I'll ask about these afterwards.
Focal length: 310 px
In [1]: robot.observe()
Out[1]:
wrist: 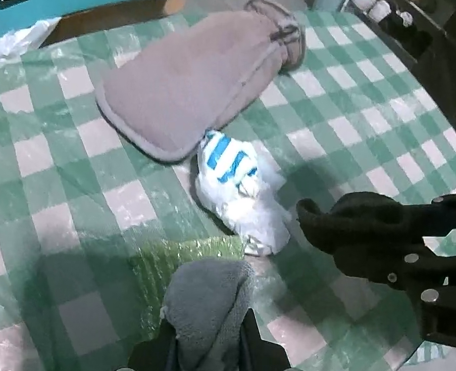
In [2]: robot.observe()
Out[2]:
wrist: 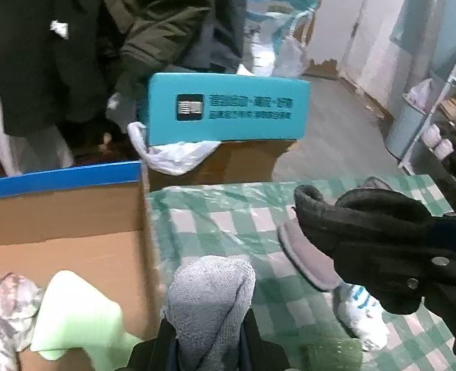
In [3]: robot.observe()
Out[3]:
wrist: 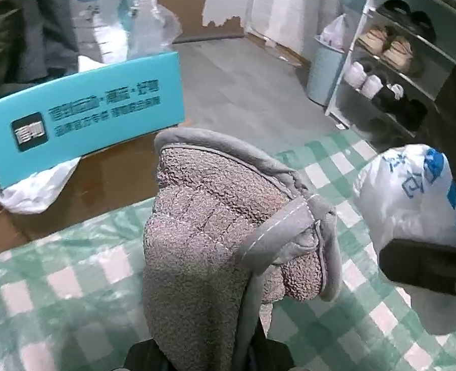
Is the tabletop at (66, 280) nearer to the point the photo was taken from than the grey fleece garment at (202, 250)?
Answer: no
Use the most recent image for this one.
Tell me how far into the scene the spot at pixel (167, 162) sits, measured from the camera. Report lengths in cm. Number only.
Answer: 10.9
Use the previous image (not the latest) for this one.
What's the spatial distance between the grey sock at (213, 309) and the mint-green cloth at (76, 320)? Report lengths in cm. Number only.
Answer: 23.5
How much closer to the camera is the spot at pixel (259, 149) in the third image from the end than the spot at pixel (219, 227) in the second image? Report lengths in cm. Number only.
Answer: 11.4
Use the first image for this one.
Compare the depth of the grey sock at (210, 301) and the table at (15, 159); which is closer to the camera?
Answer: grey sock
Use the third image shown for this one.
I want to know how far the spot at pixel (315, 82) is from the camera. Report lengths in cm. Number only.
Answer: 130.7
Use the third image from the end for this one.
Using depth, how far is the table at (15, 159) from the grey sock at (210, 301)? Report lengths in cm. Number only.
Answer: 19.9
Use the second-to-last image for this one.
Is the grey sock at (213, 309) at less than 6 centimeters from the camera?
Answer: no
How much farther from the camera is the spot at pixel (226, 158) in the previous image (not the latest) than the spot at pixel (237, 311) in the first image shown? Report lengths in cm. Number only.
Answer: 57.3
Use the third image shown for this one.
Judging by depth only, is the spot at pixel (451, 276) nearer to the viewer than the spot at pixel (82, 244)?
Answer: yes
